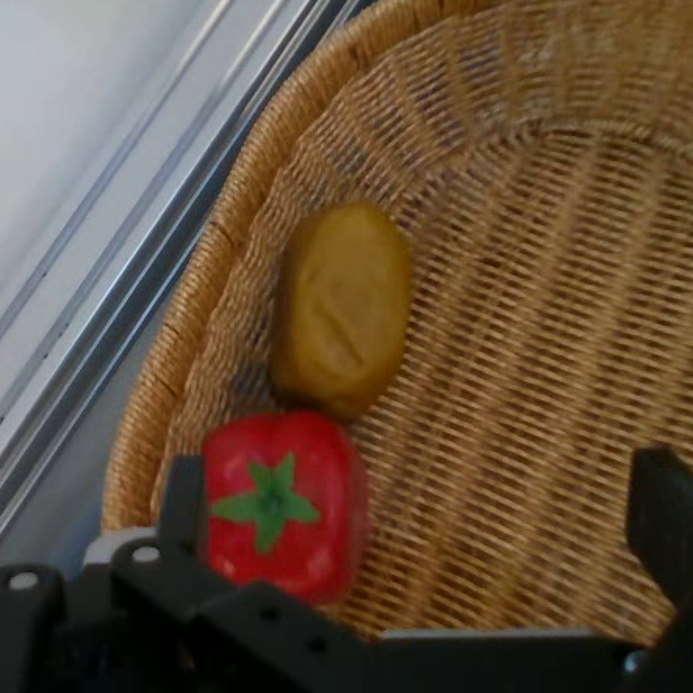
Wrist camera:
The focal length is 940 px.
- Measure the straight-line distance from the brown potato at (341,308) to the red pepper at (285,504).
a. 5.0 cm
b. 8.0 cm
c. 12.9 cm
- b
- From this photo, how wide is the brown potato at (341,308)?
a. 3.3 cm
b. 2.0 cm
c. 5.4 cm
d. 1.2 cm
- c
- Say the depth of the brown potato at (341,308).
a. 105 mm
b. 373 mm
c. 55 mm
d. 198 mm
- b
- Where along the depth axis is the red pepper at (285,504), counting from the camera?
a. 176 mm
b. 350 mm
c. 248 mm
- b
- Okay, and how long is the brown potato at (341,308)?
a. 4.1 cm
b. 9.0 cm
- b
